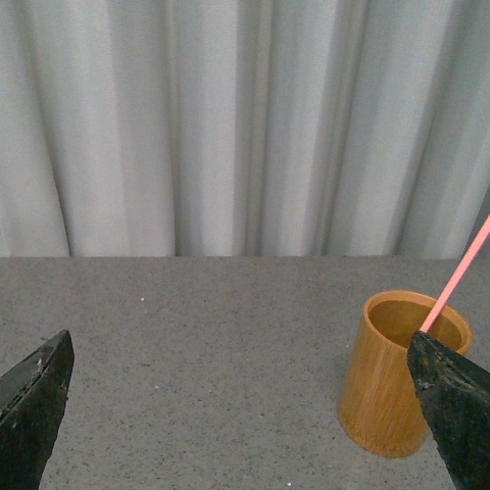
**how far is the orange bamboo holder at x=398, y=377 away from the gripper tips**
Close to 27.1 centimeters.

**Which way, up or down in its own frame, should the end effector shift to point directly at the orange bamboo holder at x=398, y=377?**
The gripper should go down.

